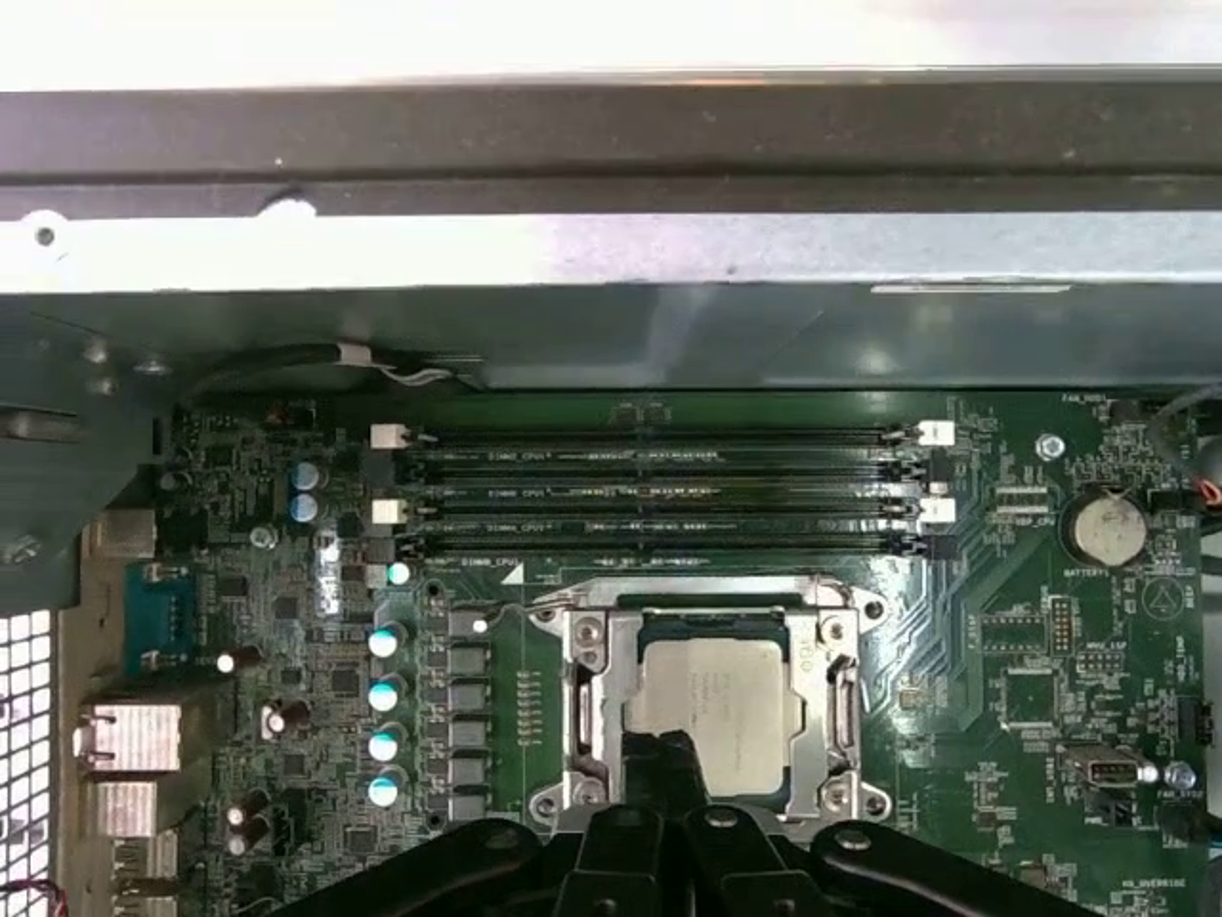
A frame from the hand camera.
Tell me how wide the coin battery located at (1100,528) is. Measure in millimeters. 24 mm
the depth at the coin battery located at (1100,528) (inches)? 8.3 in
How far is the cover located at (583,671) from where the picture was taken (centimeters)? 21.3 cm
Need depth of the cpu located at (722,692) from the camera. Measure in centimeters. 20.7 cm
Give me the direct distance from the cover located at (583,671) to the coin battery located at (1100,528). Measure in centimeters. 15.2 cm
